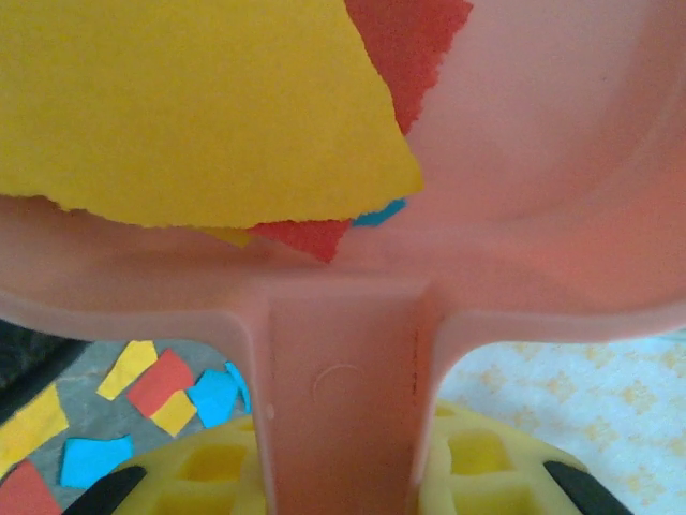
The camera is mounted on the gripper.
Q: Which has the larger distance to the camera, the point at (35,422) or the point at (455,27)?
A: the point at (35,422)
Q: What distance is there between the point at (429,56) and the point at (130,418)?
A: 16.0 in
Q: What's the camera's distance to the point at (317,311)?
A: 2.4 in
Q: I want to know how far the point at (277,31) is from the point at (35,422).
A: 14.0 in
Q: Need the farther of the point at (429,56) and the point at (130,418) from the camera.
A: the point at (130,418)
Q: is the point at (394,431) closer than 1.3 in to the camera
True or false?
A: false
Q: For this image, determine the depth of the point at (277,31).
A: 2.6 in
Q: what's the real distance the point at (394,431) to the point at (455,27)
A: 2.7 in
